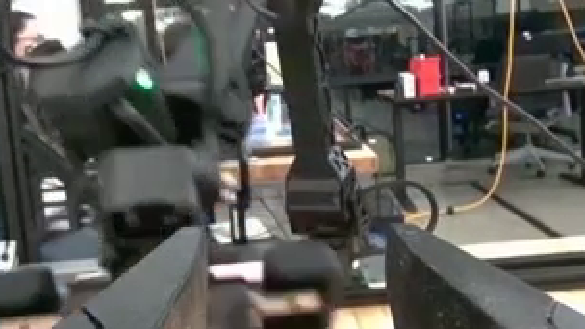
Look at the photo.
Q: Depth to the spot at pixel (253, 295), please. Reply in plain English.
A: It's roughly 12.8 inches from the lens.
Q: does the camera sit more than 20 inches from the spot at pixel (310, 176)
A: Yes.
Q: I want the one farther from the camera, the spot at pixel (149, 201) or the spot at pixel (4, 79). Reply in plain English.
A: I'd go with the spot at pixel (4, 79).
